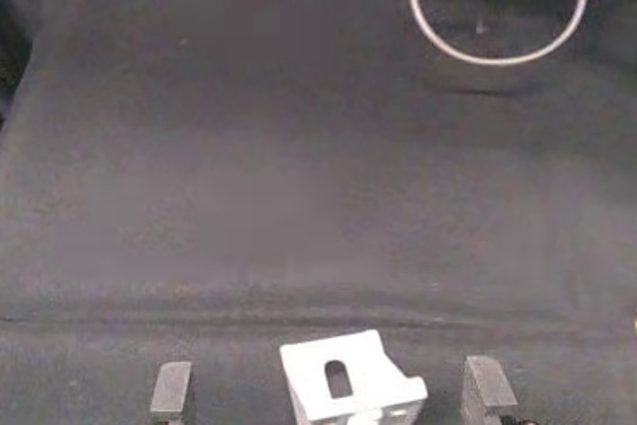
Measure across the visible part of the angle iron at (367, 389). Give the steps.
Actual size: about 3.9 cm
Edges: (294, 408), (420, 377)
Size in the image = sqrt((420 - 294)^2 + (408 - 377)^2) = 130 px
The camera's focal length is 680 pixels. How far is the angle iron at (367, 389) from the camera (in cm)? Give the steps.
Depth = focal length * actual size / size in the image = 680 * 3.9 / 130 = 20.4 cm
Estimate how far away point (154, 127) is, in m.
0.318
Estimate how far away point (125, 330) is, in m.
0.249
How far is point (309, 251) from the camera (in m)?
0.275
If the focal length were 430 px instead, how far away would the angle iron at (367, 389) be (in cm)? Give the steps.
Depth = focal length * actual size / size in the image = 430 * 3.9 / 130 = 12.9 cm
